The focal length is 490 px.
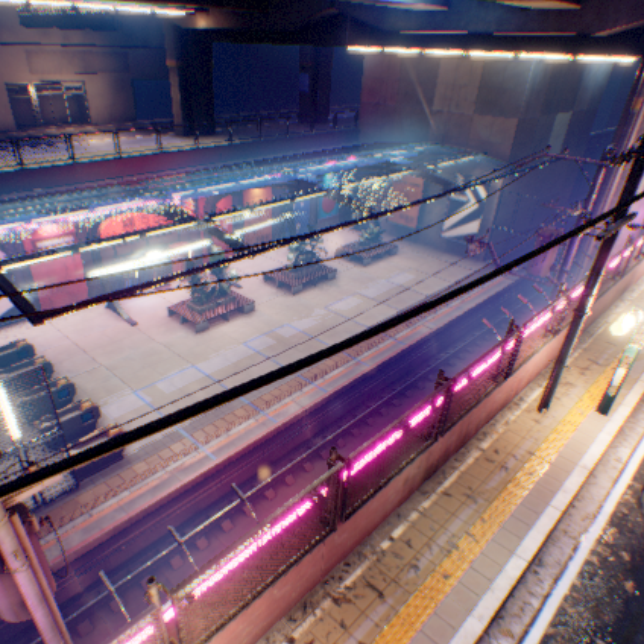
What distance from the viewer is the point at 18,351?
66.6 ft

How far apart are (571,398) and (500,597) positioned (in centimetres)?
583

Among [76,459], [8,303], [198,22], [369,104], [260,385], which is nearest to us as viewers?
[76,459]

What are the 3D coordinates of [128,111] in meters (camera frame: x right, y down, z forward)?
(-17.99, -19.03, 46.22)

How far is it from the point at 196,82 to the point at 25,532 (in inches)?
1523

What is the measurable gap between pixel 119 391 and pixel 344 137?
2700 centimetres

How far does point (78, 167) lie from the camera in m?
24.5

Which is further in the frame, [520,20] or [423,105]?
[423,105]

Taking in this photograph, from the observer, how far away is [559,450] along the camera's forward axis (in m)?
9.49

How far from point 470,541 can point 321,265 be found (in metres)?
26.0

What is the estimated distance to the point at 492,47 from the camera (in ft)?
77.0

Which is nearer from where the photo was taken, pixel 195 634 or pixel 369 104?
pixel 195 634

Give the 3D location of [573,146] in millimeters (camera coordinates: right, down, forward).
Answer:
(19698, -13504, 41514)

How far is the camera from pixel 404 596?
6.49 metres

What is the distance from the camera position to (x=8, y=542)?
4947 mm

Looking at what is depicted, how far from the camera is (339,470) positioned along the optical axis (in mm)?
5624

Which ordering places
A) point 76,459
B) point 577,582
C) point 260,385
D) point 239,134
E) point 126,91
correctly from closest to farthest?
1. point 76,459
2. point 260,385
3. point 577,582
4. point 239,134
5. point 126,91

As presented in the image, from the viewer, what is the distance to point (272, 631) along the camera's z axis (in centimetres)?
586

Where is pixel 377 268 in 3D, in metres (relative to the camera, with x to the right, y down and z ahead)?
(3.67, -3.45, 34.08)

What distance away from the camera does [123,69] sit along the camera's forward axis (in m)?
45.1

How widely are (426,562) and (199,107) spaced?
38932 millimetres

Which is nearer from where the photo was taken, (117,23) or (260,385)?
(260,385)

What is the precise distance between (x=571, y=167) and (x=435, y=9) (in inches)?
1007
